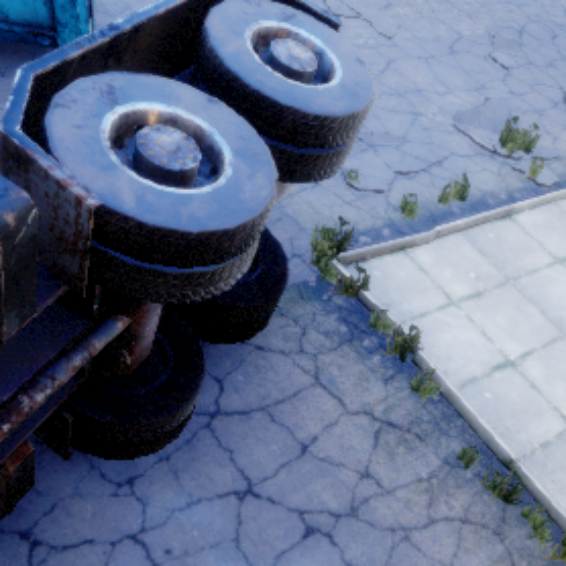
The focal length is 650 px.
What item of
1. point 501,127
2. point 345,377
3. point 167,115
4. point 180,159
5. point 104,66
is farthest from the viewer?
point 501,127

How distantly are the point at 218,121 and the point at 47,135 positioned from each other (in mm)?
1009

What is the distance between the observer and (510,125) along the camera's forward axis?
33.4 feet

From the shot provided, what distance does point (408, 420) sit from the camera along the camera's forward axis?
20.4 feet

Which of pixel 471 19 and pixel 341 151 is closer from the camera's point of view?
pixel 341 151

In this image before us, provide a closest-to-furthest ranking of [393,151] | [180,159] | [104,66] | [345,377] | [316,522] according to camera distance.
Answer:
[180,159], [104,66], [316,522], [345,377], [393,151]

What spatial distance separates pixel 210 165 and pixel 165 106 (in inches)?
15.7

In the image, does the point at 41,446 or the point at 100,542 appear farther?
the point at 41,446

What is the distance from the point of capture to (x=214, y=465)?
5548mm

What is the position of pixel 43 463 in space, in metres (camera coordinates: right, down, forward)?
(-1.91, 1.49, 5.35)

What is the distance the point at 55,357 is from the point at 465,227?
19.3ft

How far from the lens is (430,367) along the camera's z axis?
6.16m

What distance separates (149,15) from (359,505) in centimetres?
395

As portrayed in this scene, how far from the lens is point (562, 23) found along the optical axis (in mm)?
14874

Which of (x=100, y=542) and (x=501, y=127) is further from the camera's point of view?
(x=501, y=127)

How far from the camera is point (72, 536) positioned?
4.92 metres

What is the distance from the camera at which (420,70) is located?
11823mm

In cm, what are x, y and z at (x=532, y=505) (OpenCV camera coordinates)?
(236, 210, 567)

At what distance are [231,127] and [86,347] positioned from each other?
5.49 ft

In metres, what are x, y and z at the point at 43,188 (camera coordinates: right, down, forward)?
(-1.17, -0.43, 3.59)

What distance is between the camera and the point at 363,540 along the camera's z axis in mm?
5188

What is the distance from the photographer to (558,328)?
7577 mm

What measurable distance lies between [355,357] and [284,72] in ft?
9.55
